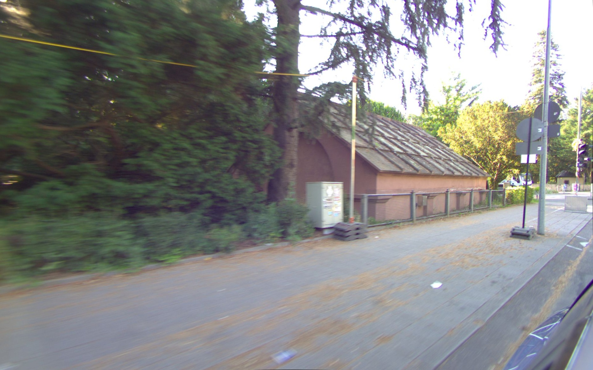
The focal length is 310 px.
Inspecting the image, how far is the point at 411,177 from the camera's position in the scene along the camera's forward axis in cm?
1156

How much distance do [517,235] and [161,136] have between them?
335 inches

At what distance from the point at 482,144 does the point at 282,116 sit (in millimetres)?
17800

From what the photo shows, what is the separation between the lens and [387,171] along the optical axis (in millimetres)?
10188

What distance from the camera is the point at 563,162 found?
179 ft

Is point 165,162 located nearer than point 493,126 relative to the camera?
Yes

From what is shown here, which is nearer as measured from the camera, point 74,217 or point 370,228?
point 74,217

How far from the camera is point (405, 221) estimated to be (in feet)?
34.7

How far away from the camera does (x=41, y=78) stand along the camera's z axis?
365cm

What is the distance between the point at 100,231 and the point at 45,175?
2.50 meters

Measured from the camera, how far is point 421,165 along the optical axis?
1221cm

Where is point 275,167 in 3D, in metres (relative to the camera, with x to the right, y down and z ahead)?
(-0.49, -0.39, 8.93)

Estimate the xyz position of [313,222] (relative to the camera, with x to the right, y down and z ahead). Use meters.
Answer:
(0.48, 0.93, 7.12)

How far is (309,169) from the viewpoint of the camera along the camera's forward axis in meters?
12.8

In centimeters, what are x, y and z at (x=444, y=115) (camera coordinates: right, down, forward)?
(1672, -705, 3380)

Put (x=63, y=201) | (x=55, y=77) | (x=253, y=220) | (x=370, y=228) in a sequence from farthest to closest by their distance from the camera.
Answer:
1. (x=370, y=228)
2. (x=253, y=220)
3. (x=63, y=201)
4. (x=55, y=77)

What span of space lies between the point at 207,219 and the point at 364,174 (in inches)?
224

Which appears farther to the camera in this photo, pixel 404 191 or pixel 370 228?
pixel 404 191

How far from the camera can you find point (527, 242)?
6.84 m

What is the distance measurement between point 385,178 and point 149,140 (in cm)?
756

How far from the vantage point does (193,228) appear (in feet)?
18.8

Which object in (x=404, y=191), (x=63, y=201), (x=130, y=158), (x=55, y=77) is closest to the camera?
(x=55, y=77)

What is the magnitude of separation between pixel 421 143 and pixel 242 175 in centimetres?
1229
